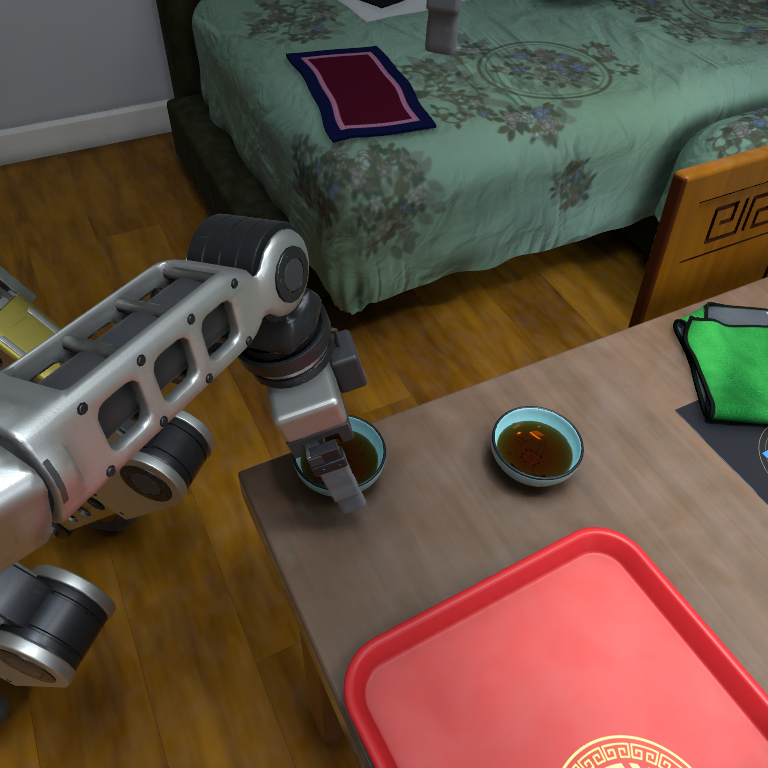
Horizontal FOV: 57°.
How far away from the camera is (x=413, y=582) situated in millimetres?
569

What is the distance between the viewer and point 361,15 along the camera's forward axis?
165.7 cm

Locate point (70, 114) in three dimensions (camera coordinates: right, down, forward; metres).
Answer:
(-0.911, -0.783, 2.039)

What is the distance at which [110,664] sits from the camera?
3.657ft

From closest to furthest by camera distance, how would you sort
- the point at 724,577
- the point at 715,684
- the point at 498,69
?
the point at 715,684
the point at 724,577
the point at 498,69

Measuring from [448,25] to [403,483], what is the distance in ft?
1.208

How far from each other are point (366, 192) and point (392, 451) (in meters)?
0.723

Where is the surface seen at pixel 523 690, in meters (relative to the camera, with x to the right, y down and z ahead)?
(0.102, 0.224, 0.513)

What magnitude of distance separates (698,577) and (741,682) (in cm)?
9.2

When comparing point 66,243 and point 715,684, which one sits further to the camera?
point 66,243

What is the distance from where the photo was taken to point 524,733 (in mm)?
494

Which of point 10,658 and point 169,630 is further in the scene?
point 169,630

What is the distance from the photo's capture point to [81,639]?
0.735 metres

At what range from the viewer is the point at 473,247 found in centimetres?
145.8

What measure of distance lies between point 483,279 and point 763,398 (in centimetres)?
112.1

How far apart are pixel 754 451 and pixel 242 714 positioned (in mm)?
825

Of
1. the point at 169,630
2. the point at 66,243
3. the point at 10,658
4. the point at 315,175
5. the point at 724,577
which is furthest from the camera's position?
the point at 66,243

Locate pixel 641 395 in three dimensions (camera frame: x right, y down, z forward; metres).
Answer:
(0.262, 0.012, 0.714)

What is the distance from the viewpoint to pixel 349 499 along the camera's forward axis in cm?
55.7

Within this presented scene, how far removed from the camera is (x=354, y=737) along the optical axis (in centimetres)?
49.1

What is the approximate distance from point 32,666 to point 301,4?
5.119 ft

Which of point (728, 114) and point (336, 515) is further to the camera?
point (728, 114)

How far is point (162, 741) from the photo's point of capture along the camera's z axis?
3.425ft
